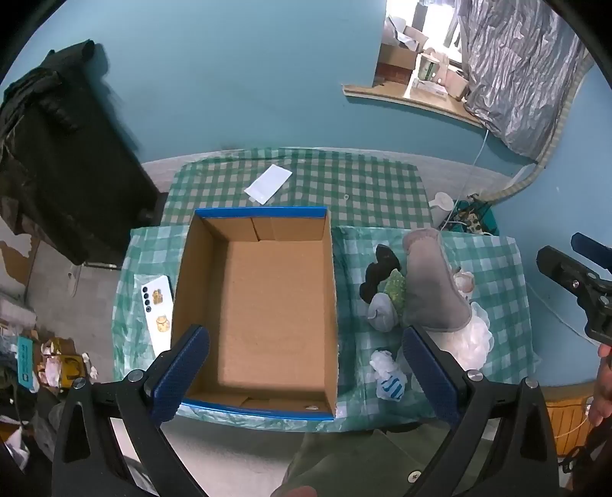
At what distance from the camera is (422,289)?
318mm

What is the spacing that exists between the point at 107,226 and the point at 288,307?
0.944 m

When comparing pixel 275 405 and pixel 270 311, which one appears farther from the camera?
pixel 270 311

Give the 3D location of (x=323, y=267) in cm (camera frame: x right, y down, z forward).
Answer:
(3.5, 1.8, 43.4)

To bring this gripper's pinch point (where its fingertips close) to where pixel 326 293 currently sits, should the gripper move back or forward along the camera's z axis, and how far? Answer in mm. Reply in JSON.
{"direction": "forward", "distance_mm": 258}

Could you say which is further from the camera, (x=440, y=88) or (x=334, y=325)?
(x=440, y=88)

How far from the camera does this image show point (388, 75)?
668 mm

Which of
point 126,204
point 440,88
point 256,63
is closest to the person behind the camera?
point 256,63

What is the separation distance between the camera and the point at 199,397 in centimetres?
29.1

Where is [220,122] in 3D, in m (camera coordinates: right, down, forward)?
(-0.346, -0.555, 0.806)

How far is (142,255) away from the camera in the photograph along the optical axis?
438 millimetres

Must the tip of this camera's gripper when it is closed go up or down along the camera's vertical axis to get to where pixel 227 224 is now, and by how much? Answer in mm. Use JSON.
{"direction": "up", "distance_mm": 93}

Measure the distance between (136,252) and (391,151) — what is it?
104.4cm

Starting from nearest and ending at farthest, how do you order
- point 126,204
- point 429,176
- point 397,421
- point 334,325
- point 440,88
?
point 334,325 → point 397,421 → point 440,88 → point 126,204 → point 429,176

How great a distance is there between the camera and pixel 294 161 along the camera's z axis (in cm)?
96.3

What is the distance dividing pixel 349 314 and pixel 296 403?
7.04 inches

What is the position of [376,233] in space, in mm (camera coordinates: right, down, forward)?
(148, -50, 466)

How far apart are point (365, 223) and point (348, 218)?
0.071m

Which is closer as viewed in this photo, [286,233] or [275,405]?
[275,405]

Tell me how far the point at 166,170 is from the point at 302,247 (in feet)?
3.379

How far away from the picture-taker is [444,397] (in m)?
0.064

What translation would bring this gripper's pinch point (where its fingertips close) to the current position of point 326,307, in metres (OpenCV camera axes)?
(0.036, 0.048, 0.254)

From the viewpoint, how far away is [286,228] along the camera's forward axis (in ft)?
1.339

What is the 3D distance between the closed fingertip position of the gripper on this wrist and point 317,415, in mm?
201

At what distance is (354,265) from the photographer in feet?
1.439

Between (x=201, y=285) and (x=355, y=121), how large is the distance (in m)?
0.825

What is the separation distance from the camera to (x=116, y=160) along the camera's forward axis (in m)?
0.748
